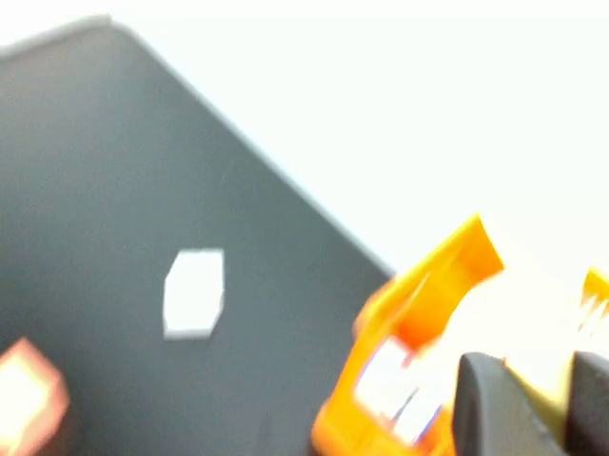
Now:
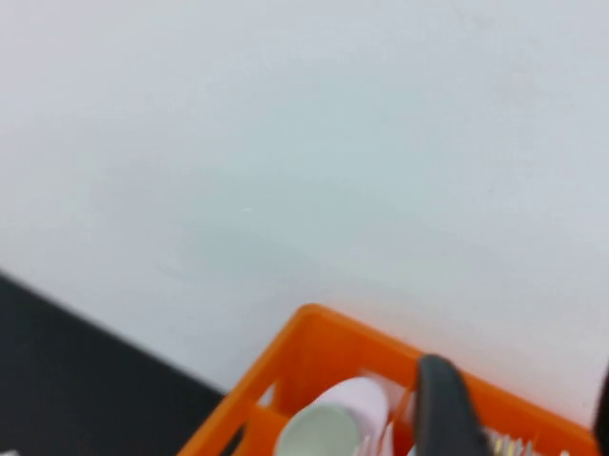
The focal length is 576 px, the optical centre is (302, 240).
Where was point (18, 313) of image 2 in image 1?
[215, 152]
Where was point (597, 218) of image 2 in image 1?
out of view
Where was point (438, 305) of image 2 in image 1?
out of view
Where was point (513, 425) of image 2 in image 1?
out of view
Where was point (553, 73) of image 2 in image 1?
out of view
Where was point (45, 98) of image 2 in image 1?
out of view
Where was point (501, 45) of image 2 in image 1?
out of view
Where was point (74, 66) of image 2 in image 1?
out of view
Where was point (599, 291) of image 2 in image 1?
out of view
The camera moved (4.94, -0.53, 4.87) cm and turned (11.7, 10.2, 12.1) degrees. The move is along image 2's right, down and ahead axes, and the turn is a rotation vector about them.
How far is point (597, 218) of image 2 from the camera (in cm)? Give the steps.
Same point in image 1: out of view, so can't triangulate
Depth by eye ≈ 24.7 cm
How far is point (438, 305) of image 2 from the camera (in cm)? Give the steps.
Same point in image 1: out of view, so can't triangulate
Depth by eye ≈ 30.3 cm
